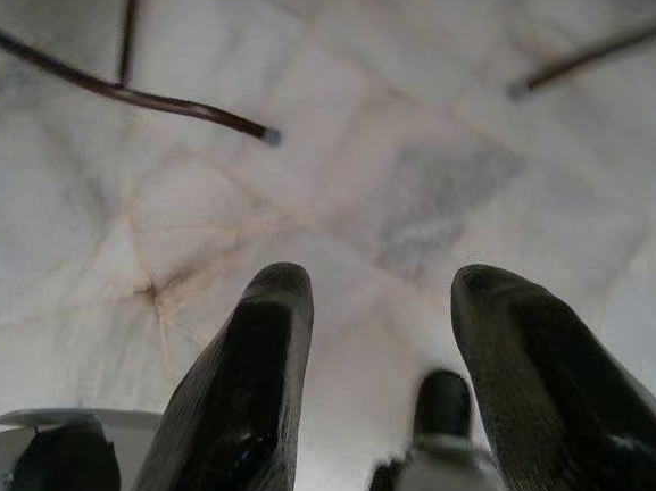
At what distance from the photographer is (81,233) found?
767 mm

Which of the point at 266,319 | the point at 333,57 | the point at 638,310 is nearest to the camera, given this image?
the point at 266,319

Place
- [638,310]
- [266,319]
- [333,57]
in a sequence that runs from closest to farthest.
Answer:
[266,319]
[638,310]
[333,57]

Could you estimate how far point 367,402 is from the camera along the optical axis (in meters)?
0.63

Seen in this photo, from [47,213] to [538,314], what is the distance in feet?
2.96

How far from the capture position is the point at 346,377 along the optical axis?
642 mm

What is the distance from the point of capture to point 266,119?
2.512 ft

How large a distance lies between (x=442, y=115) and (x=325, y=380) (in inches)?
17.25

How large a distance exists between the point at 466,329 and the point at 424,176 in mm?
617

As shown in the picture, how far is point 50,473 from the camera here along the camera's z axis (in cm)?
28.3

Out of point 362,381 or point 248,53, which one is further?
point 248,53

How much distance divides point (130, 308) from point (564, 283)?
25.10 inches

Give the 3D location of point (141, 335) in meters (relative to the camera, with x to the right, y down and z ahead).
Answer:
(-0.288, 0.139, 0.700)

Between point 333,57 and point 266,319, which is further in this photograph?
point 333,57

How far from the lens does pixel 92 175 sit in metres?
0.79

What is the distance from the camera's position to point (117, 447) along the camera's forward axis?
0.33 meters

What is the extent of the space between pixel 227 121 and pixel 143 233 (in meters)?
0.23

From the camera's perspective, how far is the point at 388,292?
2.159 ft

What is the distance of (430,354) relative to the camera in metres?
0.63

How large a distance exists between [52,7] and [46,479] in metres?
0.93

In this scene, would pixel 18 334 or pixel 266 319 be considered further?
pixel 18 334

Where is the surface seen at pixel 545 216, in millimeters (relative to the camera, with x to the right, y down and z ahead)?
(303, -41, 651)

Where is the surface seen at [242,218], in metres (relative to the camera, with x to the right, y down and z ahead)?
(-0.133, -0.042, 0.714)
